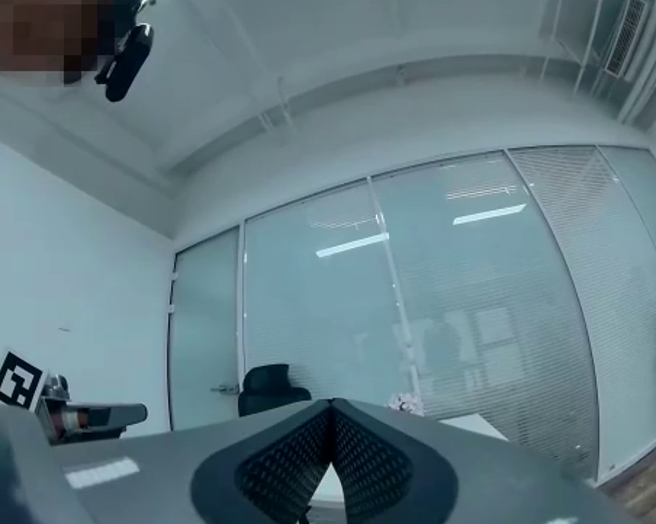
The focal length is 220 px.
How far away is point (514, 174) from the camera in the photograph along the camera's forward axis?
1.24m

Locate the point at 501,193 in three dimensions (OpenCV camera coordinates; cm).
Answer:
(114.4, -49.4, 122.6)

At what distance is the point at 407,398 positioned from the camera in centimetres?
77.2

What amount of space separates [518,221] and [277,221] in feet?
5.57

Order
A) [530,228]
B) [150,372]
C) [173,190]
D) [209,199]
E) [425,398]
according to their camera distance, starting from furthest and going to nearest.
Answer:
[173,190]
[209,199]
[150,372]
[530,228]
[425,398]

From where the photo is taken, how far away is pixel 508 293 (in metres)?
1.00

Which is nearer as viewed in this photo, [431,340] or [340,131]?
[431,340]

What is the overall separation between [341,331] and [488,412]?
93.3 cm

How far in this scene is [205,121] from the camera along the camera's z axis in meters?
1.96

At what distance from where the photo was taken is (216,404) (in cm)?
130.2

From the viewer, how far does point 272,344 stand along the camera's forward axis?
1344 mm

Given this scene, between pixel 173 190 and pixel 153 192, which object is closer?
pixel 153 192

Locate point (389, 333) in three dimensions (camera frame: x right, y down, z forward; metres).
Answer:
(0.343, 0.390, 1.142)

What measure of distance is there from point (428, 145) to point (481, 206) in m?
0.66

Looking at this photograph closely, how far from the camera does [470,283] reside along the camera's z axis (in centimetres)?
109.2

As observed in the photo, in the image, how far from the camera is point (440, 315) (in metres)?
1.08

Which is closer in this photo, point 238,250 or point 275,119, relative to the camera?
point 238,250

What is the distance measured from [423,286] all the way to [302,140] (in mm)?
1763

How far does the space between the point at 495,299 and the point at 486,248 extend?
0.31 m

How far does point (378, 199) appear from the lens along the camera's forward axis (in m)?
1.50

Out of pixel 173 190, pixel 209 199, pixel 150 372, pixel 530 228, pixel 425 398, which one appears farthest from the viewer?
pixel 173 190

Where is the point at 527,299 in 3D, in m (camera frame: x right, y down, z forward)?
(1.110, 0.173, 0.945)

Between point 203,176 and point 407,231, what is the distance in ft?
7.95
